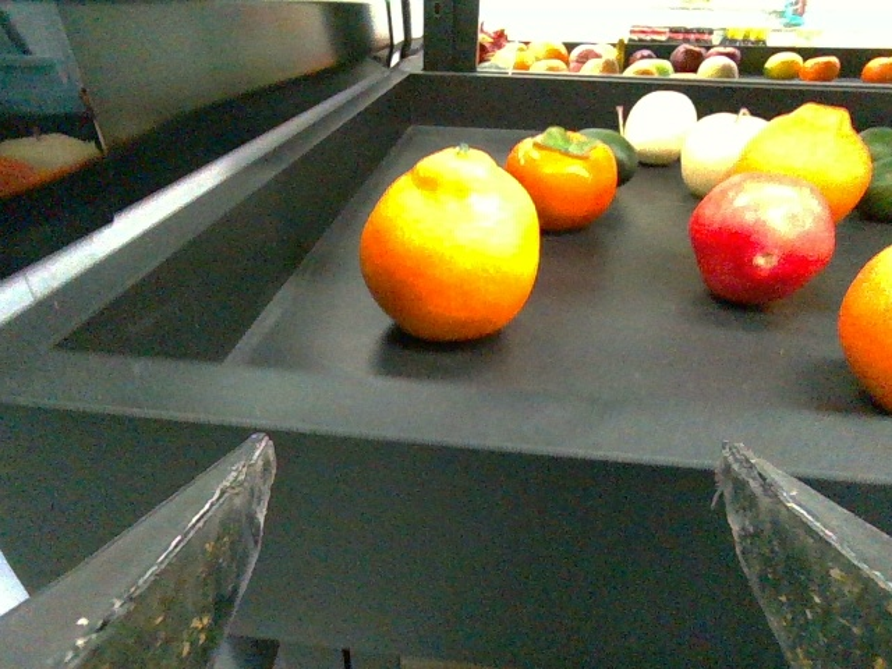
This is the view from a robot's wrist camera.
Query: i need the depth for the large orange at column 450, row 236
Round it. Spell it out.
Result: Twenty-five centimetres.
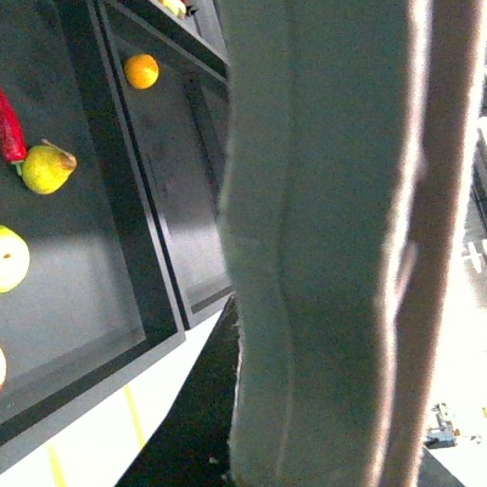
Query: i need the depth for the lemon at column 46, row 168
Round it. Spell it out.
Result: Sixty-eight centimetres.
